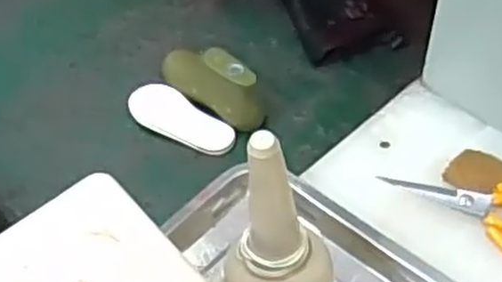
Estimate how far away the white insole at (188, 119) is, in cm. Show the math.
Edge pixels: (130, 94), (234, 143)
Actual span: about 12.6 cm
Span in pixels = sqrt((234 - 130)^2 + (143 - 94)^2) = 115 px
Focal length: about 710 px
Depth = focal length * actual span / span in pixels = 710 * 12.6 / 115 = 77.8 cm
